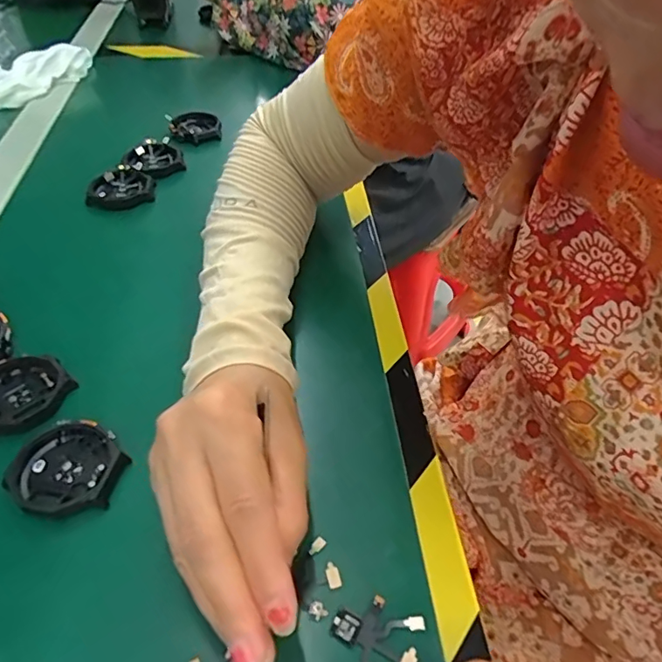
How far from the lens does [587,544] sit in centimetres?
33.3

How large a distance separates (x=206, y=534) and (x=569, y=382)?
0.18 meters

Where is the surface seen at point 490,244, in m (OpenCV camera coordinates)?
(0.081, -0.044, 0.262)

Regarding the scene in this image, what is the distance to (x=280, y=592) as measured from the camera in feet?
0.58

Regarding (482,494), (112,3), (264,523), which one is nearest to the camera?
(264,523)

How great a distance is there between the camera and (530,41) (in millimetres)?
196

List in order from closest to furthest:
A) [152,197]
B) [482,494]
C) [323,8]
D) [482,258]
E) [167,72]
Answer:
[482,258] → [482,494] → [152,197] → [323,8] → [167,72]

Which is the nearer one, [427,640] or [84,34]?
[427,640]

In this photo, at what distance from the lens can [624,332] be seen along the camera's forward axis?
0.764 ft

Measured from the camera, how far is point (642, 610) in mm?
331

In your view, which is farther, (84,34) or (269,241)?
(84,34)

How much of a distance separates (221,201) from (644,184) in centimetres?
23.3

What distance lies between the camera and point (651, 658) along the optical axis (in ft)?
1.06

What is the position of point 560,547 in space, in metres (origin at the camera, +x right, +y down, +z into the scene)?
(0.153, 0.145, 0.344)

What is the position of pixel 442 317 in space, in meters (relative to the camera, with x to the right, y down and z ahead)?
(0.295, -0.035, 1.366)

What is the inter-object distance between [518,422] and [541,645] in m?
0.15

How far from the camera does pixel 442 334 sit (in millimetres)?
1179

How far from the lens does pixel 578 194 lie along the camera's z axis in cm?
22.8

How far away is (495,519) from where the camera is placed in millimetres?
382

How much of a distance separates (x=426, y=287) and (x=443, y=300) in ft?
1.17

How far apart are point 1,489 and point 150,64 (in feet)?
1.96

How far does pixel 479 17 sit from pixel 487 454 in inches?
11.69

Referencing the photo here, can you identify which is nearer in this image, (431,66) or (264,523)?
(264,523)
